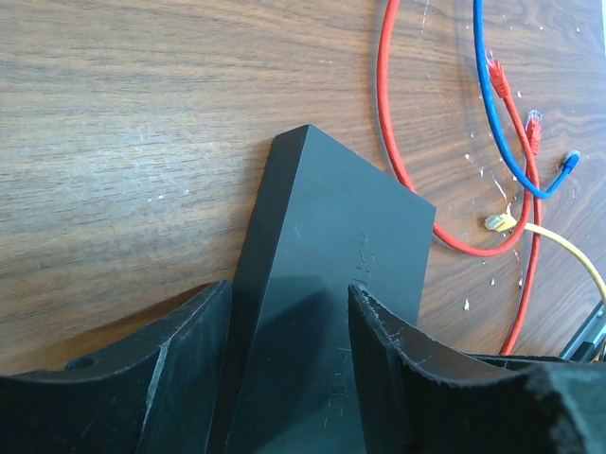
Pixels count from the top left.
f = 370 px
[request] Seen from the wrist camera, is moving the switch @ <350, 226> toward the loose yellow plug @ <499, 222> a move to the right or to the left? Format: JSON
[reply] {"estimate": "right"}
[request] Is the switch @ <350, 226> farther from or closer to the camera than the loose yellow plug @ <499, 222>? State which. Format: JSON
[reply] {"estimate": "closer"}
